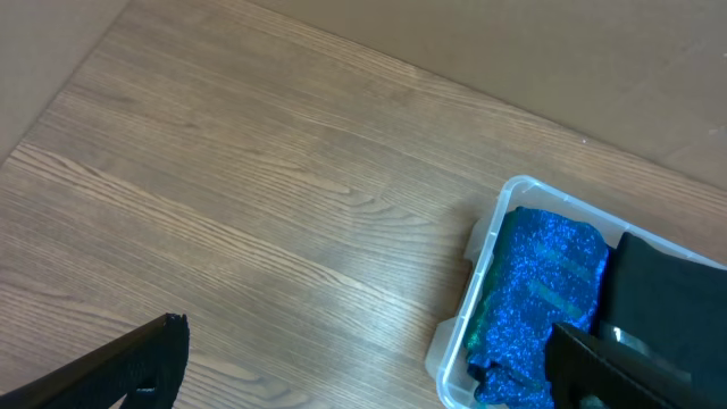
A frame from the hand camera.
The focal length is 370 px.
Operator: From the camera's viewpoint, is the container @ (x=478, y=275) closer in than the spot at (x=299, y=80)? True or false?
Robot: True.
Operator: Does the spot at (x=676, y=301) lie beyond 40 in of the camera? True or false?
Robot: False.
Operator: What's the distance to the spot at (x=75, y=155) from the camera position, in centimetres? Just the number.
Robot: 54.0
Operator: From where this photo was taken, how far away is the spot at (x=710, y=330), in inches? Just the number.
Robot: 16.0
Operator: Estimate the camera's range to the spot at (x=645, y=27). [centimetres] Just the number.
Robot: 43.7
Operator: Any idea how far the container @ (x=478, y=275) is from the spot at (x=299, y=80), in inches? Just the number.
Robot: 16.6
